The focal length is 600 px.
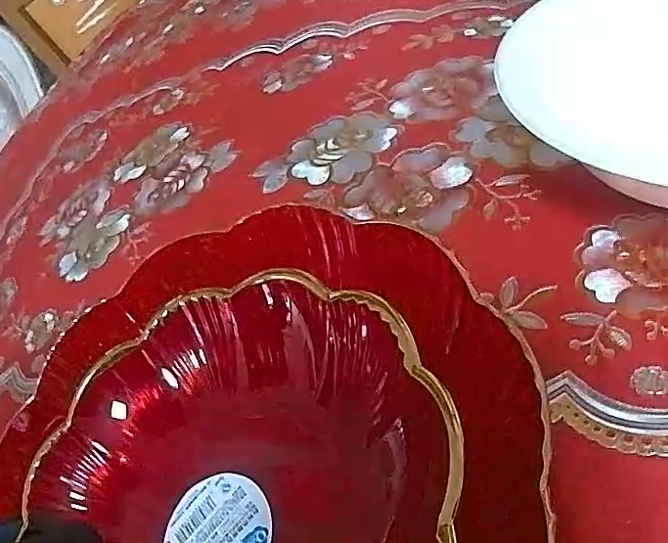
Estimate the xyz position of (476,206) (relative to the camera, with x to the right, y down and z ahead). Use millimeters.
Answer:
(54, -26, 228)

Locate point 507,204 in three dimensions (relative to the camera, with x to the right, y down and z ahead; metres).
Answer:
(0.064, -0.027, 0.222)

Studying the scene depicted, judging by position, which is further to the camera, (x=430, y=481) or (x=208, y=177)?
(x=208, y=177)

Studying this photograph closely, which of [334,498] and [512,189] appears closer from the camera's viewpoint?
[334,498]

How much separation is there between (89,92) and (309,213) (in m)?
0.476

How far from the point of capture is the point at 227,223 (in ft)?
0.963

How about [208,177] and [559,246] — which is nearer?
[559,246]

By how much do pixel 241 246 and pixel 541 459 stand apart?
0.402 ft

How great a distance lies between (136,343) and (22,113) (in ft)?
2.723

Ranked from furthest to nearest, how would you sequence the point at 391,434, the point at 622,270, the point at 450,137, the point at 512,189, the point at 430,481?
the point at 450,137 > the point at 512,189 > the point at 622,270 > the point at 391,434 > the point at 430,481

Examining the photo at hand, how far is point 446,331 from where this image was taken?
5.71 inches

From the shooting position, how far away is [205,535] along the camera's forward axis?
176 mm

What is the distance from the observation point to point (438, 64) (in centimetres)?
30.6

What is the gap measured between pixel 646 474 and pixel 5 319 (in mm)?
379

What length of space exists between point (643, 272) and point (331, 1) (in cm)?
33.2

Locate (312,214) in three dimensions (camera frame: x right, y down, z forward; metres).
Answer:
(-0.007, -0.018, 0.192)

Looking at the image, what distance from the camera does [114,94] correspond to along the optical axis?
514mm

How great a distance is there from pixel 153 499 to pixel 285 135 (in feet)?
0.662

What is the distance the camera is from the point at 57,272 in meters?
0.357

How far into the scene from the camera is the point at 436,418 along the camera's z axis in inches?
5.28

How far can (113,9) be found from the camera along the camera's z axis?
1135mm

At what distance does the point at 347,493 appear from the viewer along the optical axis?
16.3cm

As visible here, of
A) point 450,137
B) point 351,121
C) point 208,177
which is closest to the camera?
point 450,137
